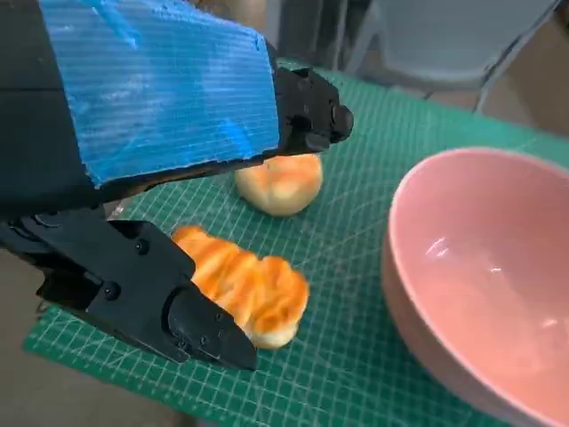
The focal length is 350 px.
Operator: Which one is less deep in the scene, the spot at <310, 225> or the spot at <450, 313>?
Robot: Going with the spot at <450, 313>.
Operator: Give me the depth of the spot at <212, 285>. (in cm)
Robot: Somewhere near 23.5 cm.
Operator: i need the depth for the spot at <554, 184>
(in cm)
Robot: Around 27.2 cm.
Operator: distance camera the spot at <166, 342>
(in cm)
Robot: 8.8 cm, roughly.
